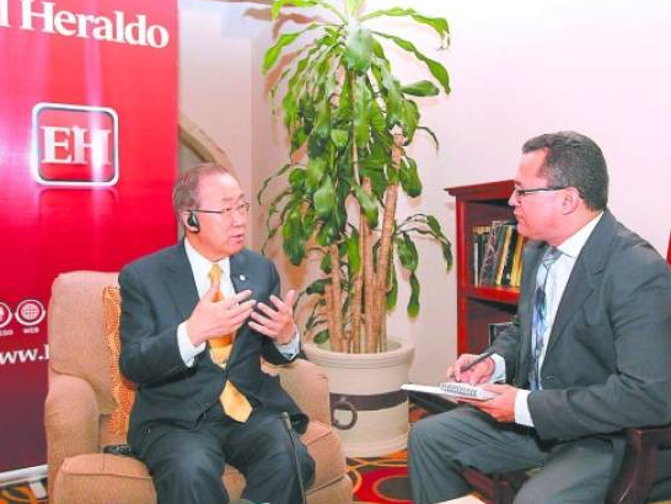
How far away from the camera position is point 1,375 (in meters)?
2.71

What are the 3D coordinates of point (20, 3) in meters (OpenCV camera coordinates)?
(-1.25, -0.99, 2.61)

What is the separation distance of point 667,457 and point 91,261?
231cm

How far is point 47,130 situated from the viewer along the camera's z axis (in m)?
2.71

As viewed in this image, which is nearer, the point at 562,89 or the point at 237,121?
the point at 562,89

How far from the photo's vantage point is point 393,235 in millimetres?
3162

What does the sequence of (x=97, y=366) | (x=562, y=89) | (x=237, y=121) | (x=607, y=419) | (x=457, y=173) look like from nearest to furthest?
(x=607, y=419) < (x=97, y=366) < (x=562, y=89) < (x=457, y=173) < (x=237, y=121)

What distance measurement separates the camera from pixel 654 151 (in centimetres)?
239

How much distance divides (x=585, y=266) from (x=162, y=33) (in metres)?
2.12

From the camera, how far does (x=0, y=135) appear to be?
2.63 m

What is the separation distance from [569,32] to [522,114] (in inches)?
16.2

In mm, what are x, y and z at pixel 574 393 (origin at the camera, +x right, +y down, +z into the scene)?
(586, 348, 1609)

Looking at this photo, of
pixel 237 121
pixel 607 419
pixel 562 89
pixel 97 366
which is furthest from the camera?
pixel 237 121

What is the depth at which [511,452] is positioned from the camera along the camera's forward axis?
1891mm

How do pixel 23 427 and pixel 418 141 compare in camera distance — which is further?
pixel 418 141

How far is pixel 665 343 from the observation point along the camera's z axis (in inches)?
60.0

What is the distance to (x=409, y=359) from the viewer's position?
3.23 metres

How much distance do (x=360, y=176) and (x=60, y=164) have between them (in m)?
1.30

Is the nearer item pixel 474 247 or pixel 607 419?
pixel 607 419

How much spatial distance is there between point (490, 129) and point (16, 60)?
82.9 inches

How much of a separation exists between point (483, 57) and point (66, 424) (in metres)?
2.46

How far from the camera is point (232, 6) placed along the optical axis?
208 inches

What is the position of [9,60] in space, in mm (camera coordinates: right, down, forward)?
(-1293, -757, 2615)
